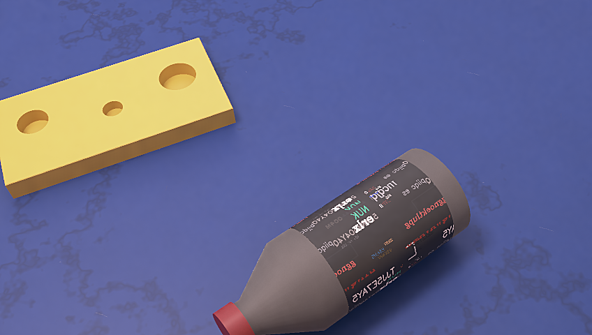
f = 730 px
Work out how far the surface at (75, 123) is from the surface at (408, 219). About 11.3 in.
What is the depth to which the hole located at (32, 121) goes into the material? About 0.5 in.
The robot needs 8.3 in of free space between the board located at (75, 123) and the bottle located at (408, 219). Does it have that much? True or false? False.
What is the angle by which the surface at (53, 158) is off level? About 0°.
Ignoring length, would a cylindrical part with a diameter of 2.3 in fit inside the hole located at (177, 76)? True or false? False.
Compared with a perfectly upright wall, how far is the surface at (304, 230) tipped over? About 65°.
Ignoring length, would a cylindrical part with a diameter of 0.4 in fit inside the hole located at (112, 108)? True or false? True.
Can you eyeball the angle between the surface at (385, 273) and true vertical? About 14°.
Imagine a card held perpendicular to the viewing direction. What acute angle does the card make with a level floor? About 38°.
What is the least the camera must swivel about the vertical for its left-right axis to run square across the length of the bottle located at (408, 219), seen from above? About 59°.
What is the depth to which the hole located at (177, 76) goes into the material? About 0.5 in.
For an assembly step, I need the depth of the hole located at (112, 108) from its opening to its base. About 0.4 in.
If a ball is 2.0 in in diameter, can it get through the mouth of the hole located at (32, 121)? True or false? False.
